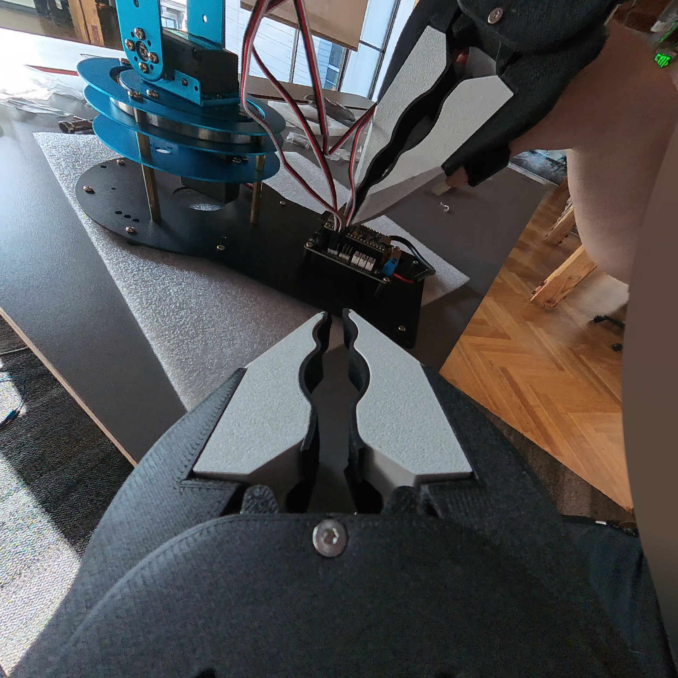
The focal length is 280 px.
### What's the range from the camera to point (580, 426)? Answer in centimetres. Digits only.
178.0

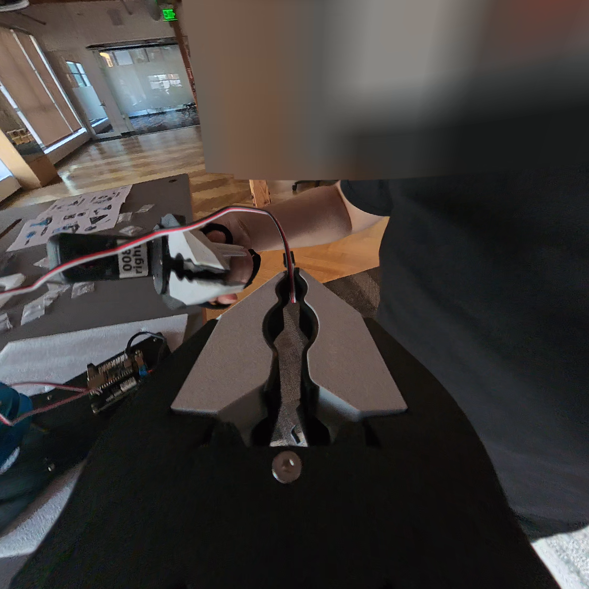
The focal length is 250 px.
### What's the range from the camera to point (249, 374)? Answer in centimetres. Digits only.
7.4

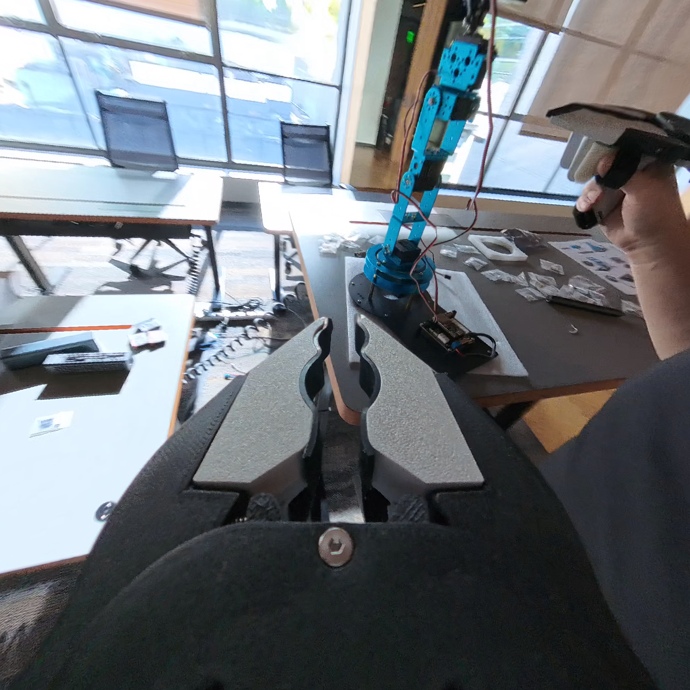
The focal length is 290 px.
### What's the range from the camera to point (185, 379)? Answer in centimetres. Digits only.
157.0

